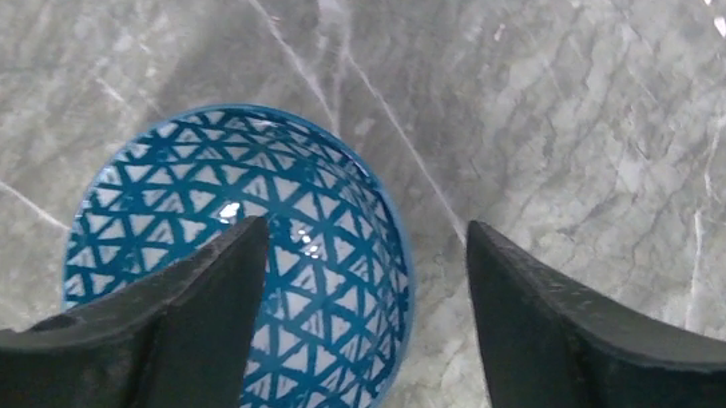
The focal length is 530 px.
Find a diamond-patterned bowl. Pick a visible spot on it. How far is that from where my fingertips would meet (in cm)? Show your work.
Where the fingertips would meet: pixel (375, 234), depth ≈ 14.9 cm
Diamond-patterned bowl: pixel (209, 167), depth ≈ 19.8 cm
Ahead = object depth − fingertip depth = 19.8 − 14.9 = 4.9 cm
Right of the fingertips ≈ -6.2 cm
Down from the fingertips ≈ -1.9 cm
Total distance = √(ahead² + right² + down²) = √(4.9² + (-6.2)² + (-1.9)²) = 8.1 cm
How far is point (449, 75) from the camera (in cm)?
21.4
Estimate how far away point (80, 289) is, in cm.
17.5
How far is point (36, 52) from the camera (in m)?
0.24
